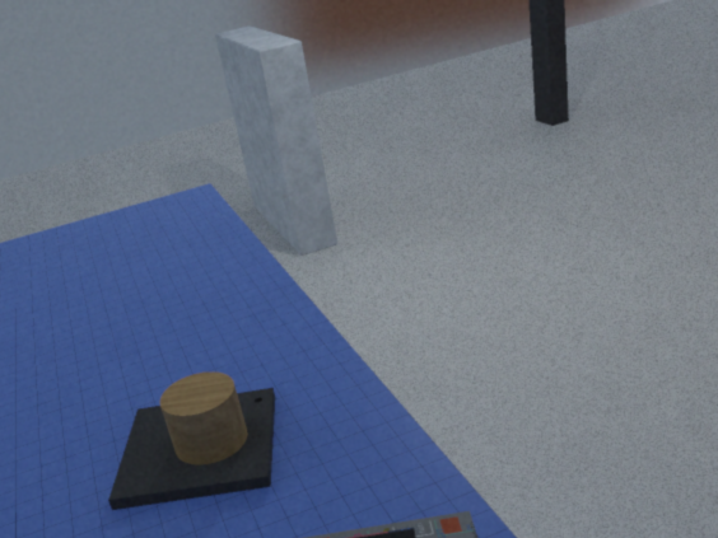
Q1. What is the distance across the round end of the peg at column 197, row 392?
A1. 5.4 centimeters.

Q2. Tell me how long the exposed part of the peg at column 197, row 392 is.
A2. 4.3 centimeters.

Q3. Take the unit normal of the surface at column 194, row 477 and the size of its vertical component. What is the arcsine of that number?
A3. 90 degrees.

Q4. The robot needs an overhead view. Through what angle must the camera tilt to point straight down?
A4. 65 degrees.

